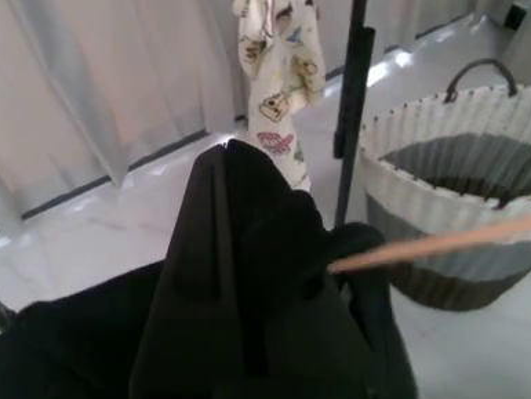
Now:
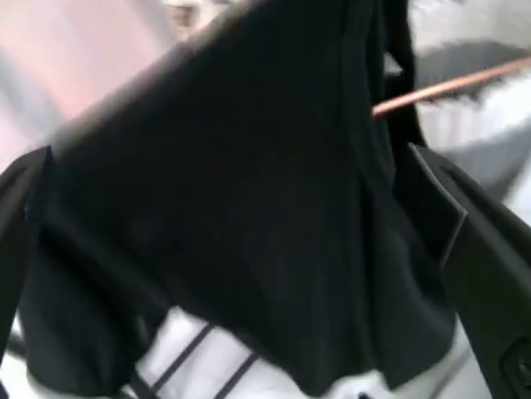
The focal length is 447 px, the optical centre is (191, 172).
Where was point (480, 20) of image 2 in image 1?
[527, 121]
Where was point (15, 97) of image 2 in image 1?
[52, 51]
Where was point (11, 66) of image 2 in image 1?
[57, 20]
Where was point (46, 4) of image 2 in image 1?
out of view
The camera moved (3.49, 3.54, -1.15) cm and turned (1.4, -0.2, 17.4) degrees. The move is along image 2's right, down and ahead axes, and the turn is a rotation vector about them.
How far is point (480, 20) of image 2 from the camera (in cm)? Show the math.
Same point in image 1: (527, 121)
Lens distortion: small
Without the rotation = (527, 121) rotated by (-1.4, 0.2, -17.4) degrees = (499, 34)
Disparity in x = 499 - 480 = 19 px
Pixels from centre = 499 - 191 = 308 px
Depth = (focal length * move right - pixels from centre * move ahead) / disparity = (447 * 3.49 - 308 * (-1.15)) / 19 = (1560.03 - (-354.2)) / 19 = 1914.23 / 19 = 100.7 cm
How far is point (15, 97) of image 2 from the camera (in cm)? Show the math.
Same point in image 1: (52, 51)
Lens distortion: small
Without the rotation = (52, 51) rotated by (-1.4, 0.2, -17.4) degrees = (26, 109)
Disparity in y = 109 - 97 = 12 px
Pixels from centre = 109 - 172 = -63 px
Depth = (focal length * move down - pixels from centre * move ahead) / disparity = (447 * 3.54 - (-63) * (-1.15)) / 12 = (1582.38 - 72.45) / 12 = 1509.93 / 12 = 125.8 cm
